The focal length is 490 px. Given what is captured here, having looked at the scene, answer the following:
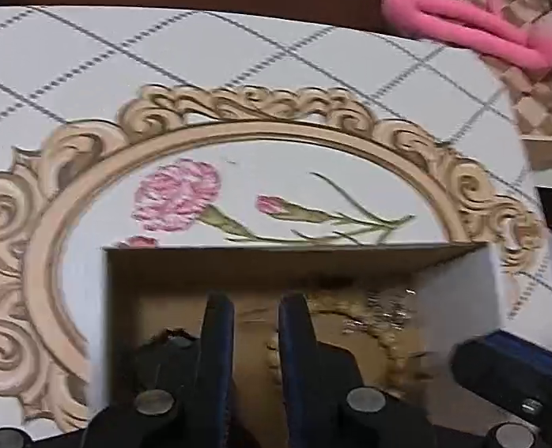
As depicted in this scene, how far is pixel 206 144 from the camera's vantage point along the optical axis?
0.27 m

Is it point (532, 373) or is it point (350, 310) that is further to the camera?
point (350, 310)

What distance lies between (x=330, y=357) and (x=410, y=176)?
227 millimetres

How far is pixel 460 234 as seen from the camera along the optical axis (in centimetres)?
30.3

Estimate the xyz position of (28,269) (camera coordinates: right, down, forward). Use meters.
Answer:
(-0.122, 0.024, 0.219)

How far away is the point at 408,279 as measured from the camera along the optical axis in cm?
27.3

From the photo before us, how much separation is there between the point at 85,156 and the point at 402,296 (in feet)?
0.63

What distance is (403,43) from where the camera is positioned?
0.34 meters

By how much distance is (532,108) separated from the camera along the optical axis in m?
0.69

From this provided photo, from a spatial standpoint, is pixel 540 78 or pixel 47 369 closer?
pixel 47 369

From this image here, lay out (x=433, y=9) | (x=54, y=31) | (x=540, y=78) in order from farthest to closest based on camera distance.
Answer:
(x=540, y=78), (x=433, y=9), (x=54, y=31)

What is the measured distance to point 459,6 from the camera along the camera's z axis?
27.08 inches

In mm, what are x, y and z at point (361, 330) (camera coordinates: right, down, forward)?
(47, 59, 260)

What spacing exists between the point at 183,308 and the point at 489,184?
22.8 centimetres

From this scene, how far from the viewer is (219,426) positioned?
77 mm

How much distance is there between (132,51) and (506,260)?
0.919 feet

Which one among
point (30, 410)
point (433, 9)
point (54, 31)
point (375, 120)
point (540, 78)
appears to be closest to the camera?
point (30, 410)

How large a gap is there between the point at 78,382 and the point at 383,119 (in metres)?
0.24

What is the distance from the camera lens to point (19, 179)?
0.749 ft

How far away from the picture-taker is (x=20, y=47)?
0.809ft

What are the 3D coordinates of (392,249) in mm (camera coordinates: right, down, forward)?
(50, 11, 204)

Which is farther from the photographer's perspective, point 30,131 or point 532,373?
point 30,131

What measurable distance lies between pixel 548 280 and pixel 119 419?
33.3 centimetres
